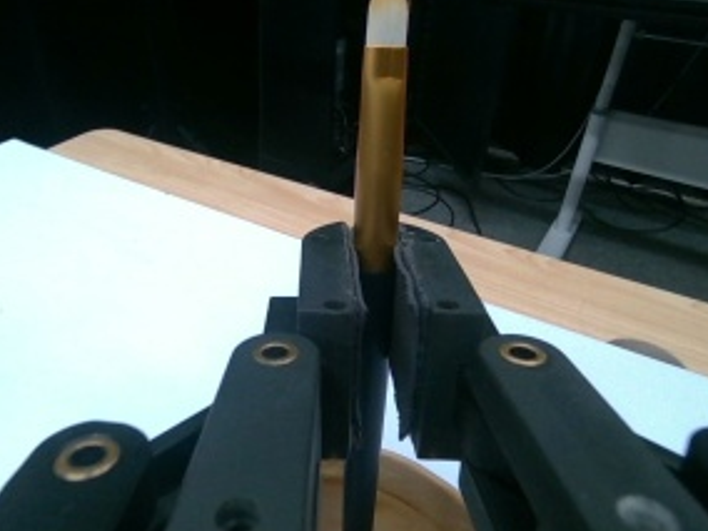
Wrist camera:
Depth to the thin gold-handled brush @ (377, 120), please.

94 millimeters

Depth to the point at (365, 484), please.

99 millimeters

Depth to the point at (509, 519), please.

67 millimeters

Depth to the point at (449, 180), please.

1831 millimeters

